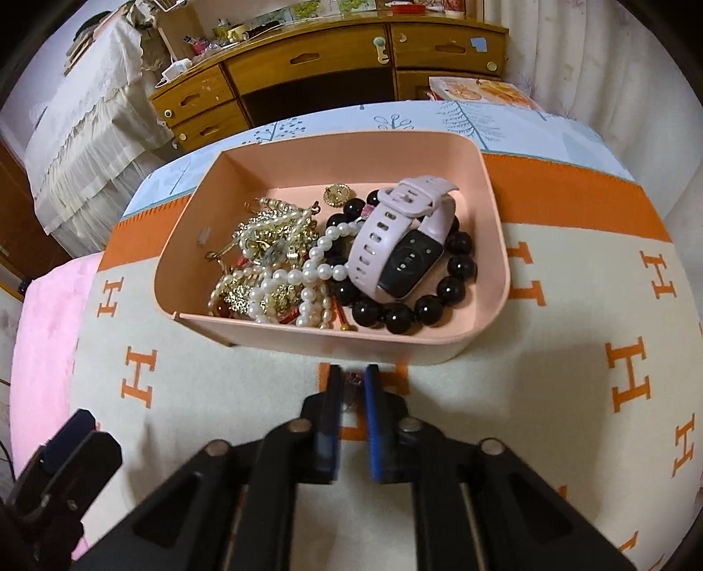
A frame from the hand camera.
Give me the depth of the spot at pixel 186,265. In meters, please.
0.141 m from the camera.
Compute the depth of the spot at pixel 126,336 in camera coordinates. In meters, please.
It's 0.170 m away.
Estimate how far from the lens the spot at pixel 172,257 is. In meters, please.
The spot at pixel 172,257 sits about 0.132 m away.
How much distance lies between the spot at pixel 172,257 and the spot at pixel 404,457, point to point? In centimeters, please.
That's roughly 15.5 cm.
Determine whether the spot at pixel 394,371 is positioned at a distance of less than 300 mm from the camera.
Yes
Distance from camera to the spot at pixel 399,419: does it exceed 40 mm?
Yes
